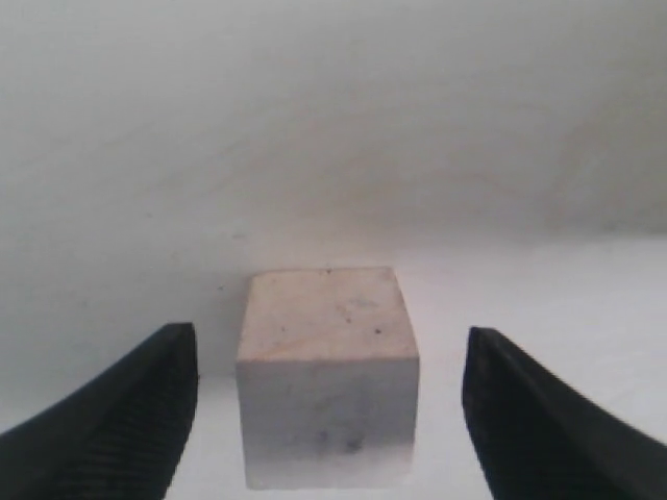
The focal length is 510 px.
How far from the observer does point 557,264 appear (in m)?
0.148

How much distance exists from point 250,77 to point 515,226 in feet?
0.265

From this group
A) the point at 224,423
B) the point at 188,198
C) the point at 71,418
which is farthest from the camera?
the point at 224,423

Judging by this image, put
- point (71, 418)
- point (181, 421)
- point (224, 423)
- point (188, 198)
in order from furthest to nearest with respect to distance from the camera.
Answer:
point (224, 423) > point (188, 198) > point (181, 421) > point (71, 418)

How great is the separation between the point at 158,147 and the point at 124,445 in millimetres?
72

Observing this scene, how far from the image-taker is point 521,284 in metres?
0.150

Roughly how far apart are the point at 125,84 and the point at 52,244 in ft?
0.158

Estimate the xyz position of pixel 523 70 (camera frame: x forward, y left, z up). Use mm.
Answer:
(124, -46, 38)

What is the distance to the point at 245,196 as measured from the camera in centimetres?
13.4

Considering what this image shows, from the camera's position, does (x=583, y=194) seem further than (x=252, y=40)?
Yes

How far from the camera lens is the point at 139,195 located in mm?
132

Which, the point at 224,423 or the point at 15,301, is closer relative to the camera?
the point at 15,301

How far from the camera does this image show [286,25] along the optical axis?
0.384 ft

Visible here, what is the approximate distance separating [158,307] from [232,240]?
31mm

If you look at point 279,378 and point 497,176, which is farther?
point 497,176

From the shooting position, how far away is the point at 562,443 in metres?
0.076

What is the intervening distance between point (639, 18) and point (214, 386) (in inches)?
5.96

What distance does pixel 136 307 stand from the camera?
0.146 metres

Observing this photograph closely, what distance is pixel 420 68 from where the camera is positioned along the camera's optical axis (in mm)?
123

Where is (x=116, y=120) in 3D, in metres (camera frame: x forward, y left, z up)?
(0.124, 0.052, 0.026)

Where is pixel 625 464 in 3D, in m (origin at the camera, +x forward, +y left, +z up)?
(0.068, -0.039, -0.031)

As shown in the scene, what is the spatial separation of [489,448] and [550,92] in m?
0.084

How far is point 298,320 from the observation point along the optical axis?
0.398 ft
